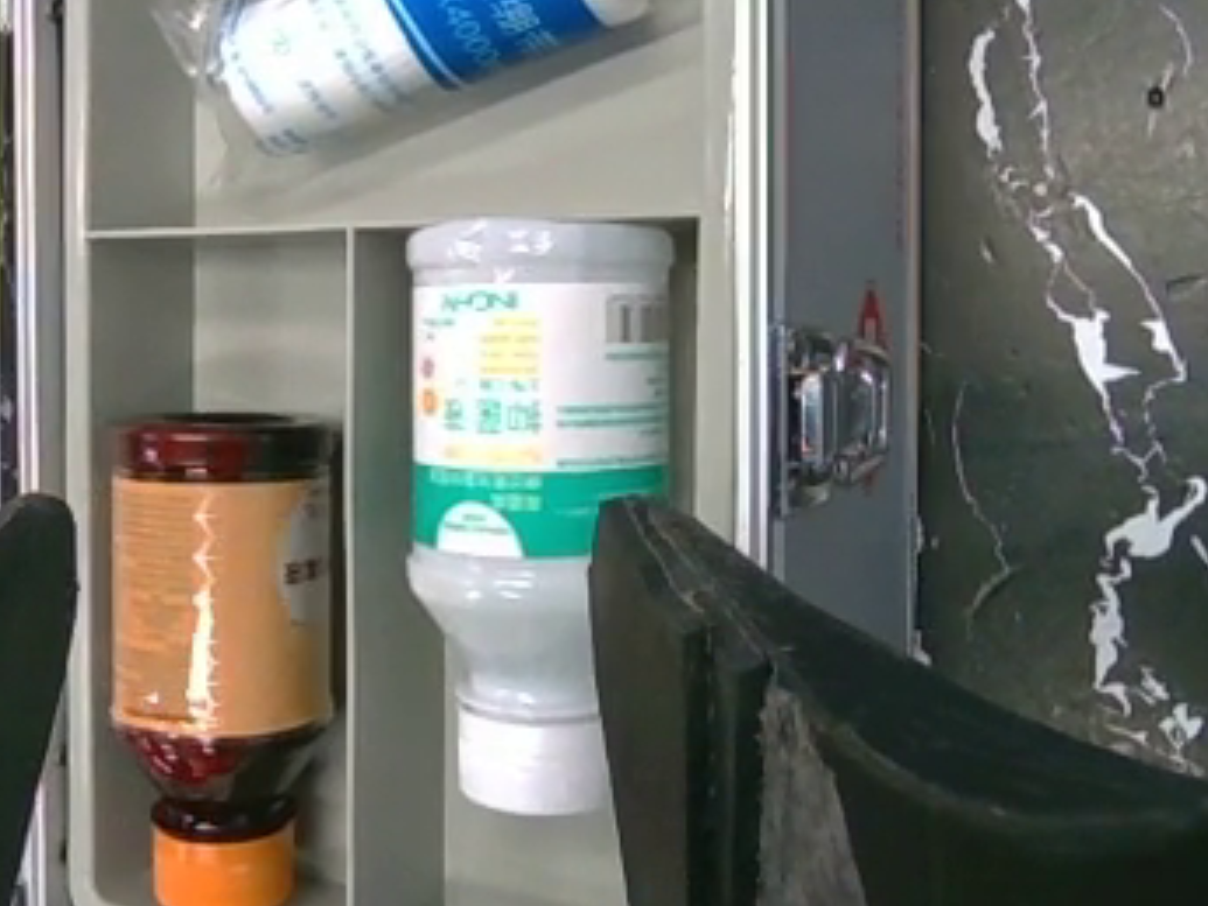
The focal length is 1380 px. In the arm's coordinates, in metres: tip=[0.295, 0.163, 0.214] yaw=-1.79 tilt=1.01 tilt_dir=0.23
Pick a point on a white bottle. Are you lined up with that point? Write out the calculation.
White bottle: at (537, 320)
Where the gripper would land if lowered straight down: (653, 465)
Offset right in the image ≈ -0.016 m
Offset up in the image ≈ 0.024 m
Image right, in the arm's axes = (cos(yaw), sin(yaw)) = (cos(-1.79), sin(-1.79)) = (-0.217, -0.976)
Image up, in the arm's axes = (-sin(yaw), cos(yaw)) = (0.976, -0.217)
Move = offset right × image right + offset up × image up = -0.016 × (-0.217, -0.976) + 0.024 × (0.976, -0.217) = (0.027, 0.010) m
Target = tip + move = (0.295, 0.163) + (0.027, 0.010) = (0.322, 0.173) m
Distance to move = √(0.027² + 0.010²) = 0.029 m
Lined up (within 0.02 m)? 0.029 ≥ 0.02, so no
